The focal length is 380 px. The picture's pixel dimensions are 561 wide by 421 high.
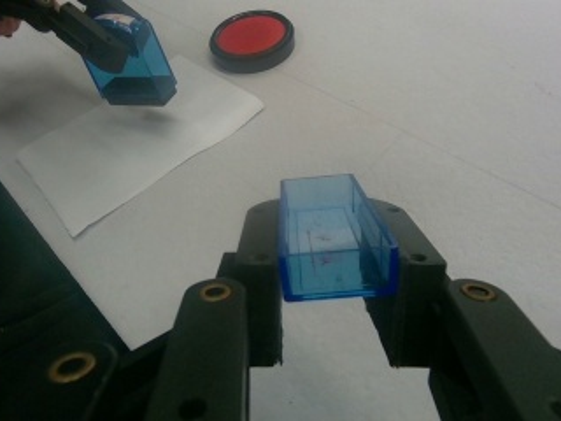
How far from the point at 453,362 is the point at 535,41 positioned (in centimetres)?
29.7

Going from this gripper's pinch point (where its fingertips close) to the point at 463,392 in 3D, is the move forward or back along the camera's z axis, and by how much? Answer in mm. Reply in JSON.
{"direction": "back", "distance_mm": 49}

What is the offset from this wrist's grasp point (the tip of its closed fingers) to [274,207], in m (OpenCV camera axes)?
(-0.013, -0.007, 0.001)

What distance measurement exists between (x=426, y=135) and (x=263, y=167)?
0.341 ft

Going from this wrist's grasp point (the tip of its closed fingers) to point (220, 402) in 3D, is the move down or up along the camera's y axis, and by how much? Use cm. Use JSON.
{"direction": "down", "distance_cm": 1.8}

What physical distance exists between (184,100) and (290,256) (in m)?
0.238

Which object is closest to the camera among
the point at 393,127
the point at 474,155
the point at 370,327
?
the point at 370,327

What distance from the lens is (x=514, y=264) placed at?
0.182 metres

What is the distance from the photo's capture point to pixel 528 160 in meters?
0.215

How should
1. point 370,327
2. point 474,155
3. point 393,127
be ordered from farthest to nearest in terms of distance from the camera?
1. point 393,127
2. point 474,155
3. point 370,327

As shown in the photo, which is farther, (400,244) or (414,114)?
(414,114)

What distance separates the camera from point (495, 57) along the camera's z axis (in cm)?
26.8

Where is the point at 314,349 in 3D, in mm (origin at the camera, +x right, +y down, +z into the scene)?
(16, 64, 175)

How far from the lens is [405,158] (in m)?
0.228

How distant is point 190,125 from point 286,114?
0.069 meters

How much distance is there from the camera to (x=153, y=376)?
0.065 metres

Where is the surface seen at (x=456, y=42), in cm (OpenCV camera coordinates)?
(13.3, -12.6, 28.2)

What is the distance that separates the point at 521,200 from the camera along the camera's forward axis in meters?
0.201

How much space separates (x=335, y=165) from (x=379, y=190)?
0.032 meters

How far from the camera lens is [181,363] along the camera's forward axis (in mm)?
55

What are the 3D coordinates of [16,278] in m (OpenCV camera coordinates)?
(-0.162, 0.041, 0.236)

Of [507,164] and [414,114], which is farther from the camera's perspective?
[414,114]

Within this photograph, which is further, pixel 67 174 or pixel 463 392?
pixel 67 174

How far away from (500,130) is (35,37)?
420 mm

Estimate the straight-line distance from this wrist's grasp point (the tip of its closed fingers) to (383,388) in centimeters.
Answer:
9.2

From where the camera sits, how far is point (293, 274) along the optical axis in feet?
0.265

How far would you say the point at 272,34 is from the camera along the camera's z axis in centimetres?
30.1
